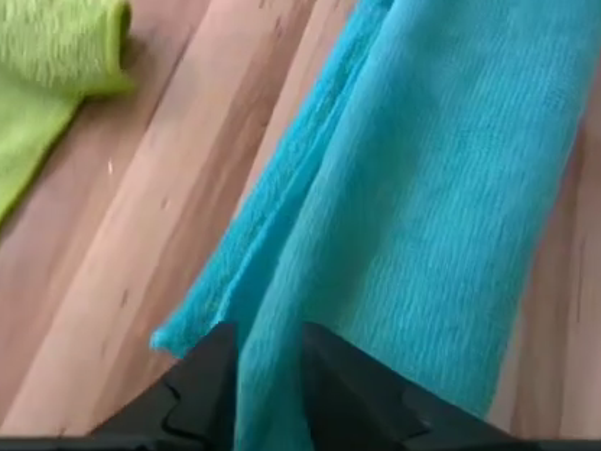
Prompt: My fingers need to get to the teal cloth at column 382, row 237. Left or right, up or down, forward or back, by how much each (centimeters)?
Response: Your fingertips get to the teal cloth if you move the hand 2.8 centimeters right, 2.1 centimeters up and 1.8 centimeters forward.

